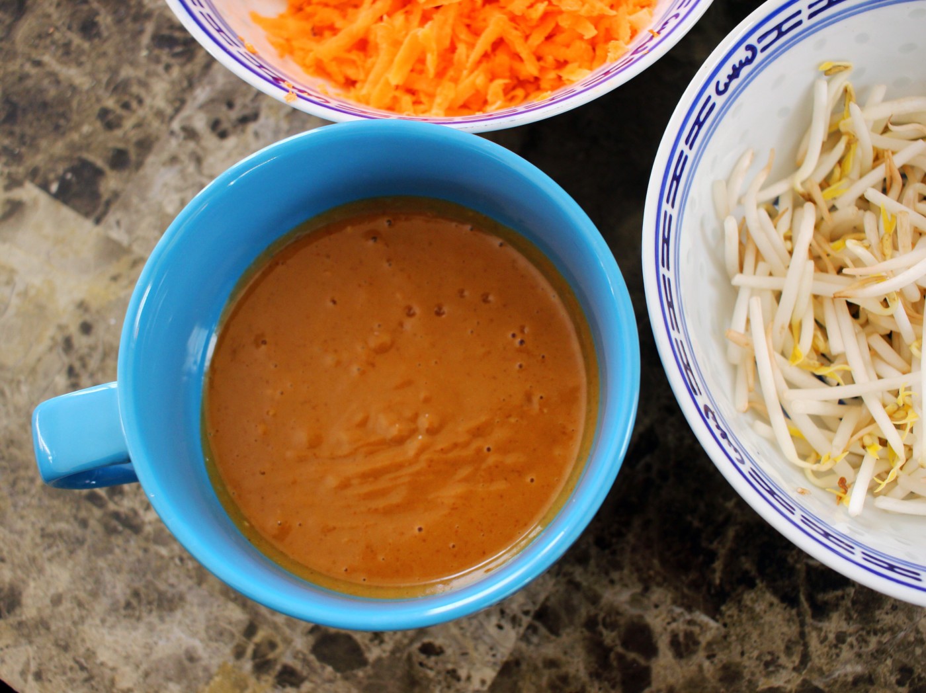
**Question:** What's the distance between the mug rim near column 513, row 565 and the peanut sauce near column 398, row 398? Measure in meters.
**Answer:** 0.048 m

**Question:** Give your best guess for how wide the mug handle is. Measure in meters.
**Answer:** 0.021 m

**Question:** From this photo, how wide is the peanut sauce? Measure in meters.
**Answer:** 0.087 m

